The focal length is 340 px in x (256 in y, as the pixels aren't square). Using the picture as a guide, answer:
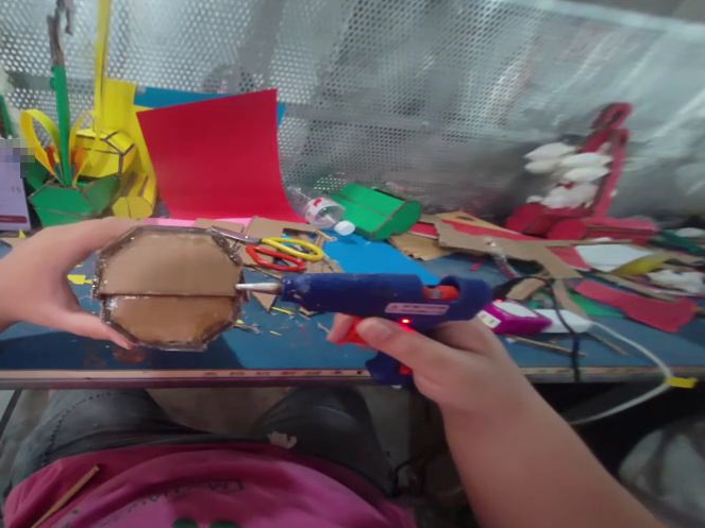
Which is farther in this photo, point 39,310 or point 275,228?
point 275,228

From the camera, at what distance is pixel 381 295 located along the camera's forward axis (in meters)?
0.198

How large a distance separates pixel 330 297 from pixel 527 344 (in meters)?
0.391

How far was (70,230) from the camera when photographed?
179mm

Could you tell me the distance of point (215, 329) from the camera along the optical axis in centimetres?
18.3

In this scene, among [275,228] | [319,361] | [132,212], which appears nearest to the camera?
[319,361]

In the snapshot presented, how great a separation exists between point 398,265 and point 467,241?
202 millimetres

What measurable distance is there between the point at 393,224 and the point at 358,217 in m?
0.064

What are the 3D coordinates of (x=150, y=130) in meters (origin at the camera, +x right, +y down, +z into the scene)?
(-0.345, -0.333, 0.570)

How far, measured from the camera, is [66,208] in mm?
390

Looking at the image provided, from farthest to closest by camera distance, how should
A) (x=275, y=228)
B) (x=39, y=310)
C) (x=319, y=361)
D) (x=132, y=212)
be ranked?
(x=275, y=228)
(x=132, y=212)
(x=319, y=361)
(x=39, y=310)

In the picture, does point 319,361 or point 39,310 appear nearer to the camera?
point 39,310

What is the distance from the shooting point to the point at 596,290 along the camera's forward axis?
0.785 m

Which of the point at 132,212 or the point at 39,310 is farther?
the point at 132,212

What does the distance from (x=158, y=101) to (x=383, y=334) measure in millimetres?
658

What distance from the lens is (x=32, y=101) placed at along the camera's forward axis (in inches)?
18.02

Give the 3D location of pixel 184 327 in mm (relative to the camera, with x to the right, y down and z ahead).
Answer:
(-87, 47, 172)

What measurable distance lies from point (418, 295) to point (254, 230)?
459mm

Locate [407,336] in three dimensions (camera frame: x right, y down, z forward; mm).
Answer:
(27, 51, 205)

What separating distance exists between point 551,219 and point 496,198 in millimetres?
222

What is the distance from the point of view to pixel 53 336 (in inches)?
8.98

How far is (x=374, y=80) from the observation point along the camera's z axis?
880 millimetres

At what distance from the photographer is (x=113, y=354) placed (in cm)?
24.2
